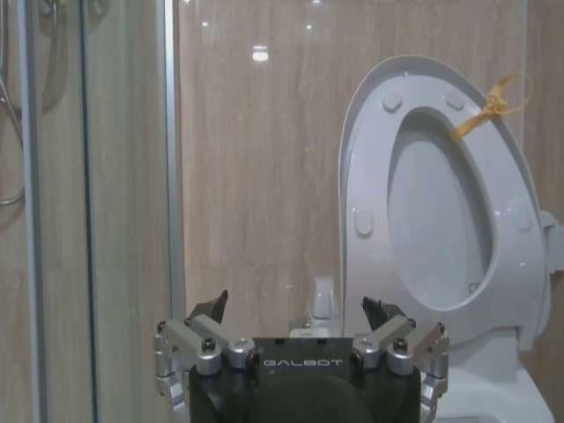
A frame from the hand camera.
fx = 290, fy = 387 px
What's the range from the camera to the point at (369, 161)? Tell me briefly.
Estimated at 0.554 meters.

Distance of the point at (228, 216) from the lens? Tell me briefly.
Its depth is about 0.822 meters.

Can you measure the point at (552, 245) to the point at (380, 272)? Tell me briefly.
That's roughly 0.604 meters.

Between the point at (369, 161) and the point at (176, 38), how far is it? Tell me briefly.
Best guess: 0.618 meters.

